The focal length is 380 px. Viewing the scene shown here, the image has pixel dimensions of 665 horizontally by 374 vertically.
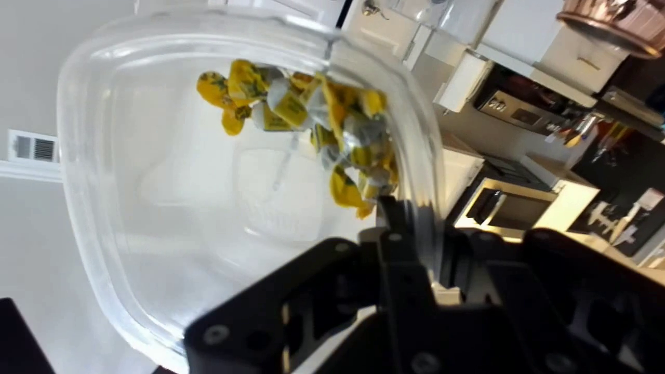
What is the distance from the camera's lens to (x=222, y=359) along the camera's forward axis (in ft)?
0.259

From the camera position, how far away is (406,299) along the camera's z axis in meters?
0.090

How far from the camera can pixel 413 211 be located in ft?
0.489

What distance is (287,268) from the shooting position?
0.358 ft

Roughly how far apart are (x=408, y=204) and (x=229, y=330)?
0.085 meters

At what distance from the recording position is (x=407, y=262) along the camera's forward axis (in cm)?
10.6

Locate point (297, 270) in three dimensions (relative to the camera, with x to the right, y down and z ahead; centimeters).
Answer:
(-1.0, 2.3, 10.8)

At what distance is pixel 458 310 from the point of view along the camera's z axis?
0.303 feet

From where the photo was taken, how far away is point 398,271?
0.101m

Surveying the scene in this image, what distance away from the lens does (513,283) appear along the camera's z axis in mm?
95

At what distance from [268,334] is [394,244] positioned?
52 millimetres

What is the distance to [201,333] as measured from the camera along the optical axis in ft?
0.277

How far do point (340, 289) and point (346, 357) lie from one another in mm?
39

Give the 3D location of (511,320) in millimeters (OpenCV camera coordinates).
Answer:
(38, 29, 82)

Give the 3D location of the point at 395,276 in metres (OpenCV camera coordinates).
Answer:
(0.016, 0.023, 0.099)
